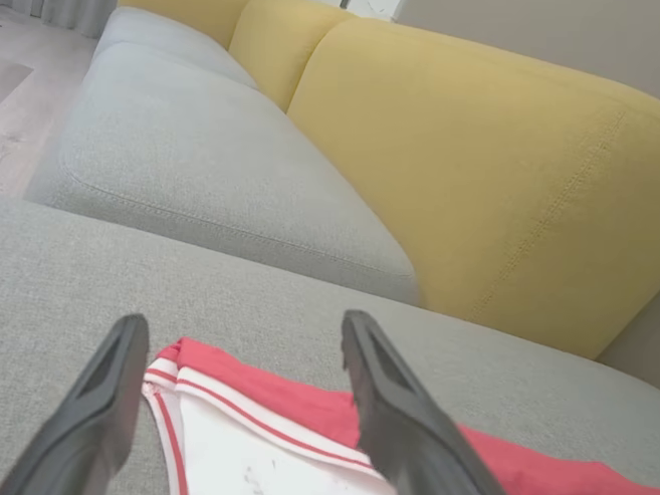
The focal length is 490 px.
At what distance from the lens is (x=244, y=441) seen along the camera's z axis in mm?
214

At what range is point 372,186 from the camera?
1046 mm

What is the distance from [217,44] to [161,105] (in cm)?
174.7

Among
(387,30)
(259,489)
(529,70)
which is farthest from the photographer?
(387,30)

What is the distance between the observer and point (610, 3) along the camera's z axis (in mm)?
1110

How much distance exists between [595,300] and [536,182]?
21.3 cm

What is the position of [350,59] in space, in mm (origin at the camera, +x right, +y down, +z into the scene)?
(46, -480, 1324)

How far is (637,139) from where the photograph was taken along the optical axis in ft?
2.26

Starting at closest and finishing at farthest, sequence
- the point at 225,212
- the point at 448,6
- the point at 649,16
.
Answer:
the point at 225,212 < the point at 649,16 < the point at 448,6

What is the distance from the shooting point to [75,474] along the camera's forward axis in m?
0.06

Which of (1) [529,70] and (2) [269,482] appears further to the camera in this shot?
(1) [529,70]

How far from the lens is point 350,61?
1.33 meters

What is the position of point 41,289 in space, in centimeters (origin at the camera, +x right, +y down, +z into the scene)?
(-17.4, 2.5, 27.2)

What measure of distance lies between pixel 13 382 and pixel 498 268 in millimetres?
659

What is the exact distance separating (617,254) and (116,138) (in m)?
0.71

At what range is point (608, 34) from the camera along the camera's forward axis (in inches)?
43.12

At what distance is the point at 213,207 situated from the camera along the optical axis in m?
0.61

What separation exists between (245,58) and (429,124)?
1.53m

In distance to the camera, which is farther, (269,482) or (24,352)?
(24,352)

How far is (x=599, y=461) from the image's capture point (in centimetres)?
39.6

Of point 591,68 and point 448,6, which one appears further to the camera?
point 448,6

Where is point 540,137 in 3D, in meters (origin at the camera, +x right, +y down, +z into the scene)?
(0.283, -0.149, 0.740)

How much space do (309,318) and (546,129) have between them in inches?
20.06
